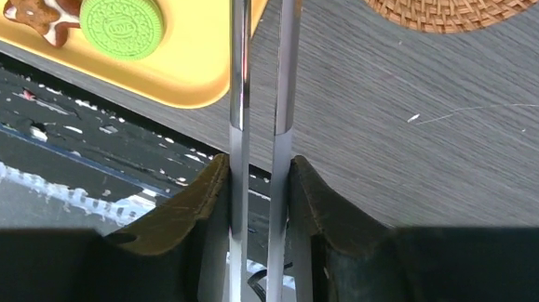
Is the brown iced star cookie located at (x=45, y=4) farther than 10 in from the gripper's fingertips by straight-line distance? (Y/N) N
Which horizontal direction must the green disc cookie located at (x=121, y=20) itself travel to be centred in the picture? right
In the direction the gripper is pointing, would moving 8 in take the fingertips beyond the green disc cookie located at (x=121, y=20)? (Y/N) Y
